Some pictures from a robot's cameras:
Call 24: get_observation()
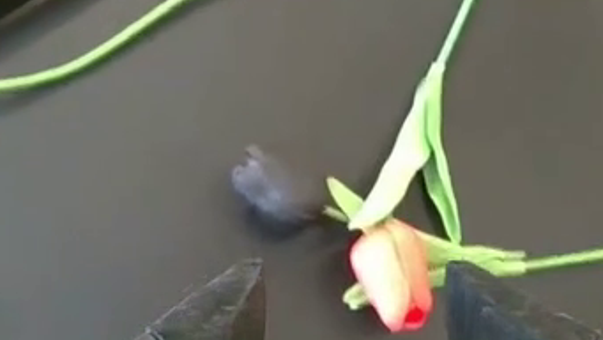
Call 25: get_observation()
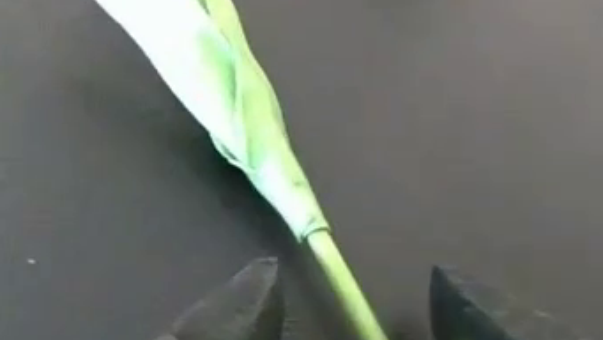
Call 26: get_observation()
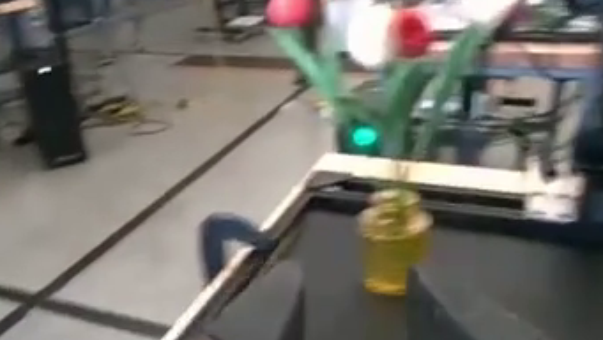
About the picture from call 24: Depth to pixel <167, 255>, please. Its depth is about 0.278 m.
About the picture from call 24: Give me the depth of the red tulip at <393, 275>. The camera is 0.250 m from the red tulip at <393, 275>.
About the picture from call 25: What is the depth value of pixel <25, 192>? It's about 0.102 m away.
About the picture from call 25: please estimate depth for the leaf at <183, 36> Its depth is about 0.112 m.
